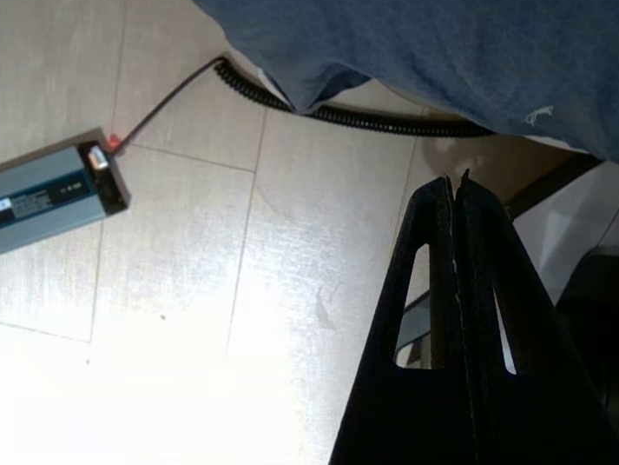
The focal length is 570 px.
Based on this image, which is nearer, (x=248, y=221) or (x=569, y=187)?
(x=569, y=187)

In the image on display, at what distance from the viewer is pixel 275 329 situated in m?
0.84

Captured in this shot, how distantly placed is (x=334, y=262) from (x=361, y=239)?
1.99 inches

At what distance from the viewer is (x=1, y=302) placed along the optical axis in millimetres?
897

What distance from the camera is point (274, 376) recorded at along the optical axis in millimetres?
866

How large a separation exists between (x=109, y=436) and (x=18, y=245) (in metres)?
0.33

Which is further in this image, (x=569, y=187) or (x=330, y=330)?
(x=330, y=330)

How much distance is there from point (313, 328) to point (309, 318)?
16 mm

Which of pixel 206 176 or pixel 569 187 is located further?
pixel 206 176

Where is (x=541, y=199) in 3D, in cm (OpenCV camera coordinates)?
(20.3, -2.9, 47.7)

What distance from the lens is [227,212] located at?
0.79 meters

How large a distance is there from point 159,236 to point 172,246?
21 millimetres

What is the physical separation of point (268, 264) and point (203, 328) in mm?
143

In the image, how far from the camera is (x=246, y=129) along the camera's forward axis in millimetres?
749

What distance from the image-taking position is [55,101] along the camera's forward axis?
2.641 ft

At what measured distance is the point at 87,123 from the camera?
805mm

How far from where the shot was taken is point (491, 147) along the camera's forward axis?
700 mm

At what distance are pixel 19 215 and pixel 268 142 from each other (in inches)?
14.02

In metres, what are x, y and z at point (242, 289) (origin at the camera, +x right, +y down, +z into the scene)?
(-0.093, 0.081, 0.826)

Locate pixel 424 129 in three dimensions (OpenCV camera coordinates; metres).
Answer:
(0.146, -0.131, 0.714)

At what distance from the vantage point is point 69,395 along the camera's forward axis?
93.7 cm
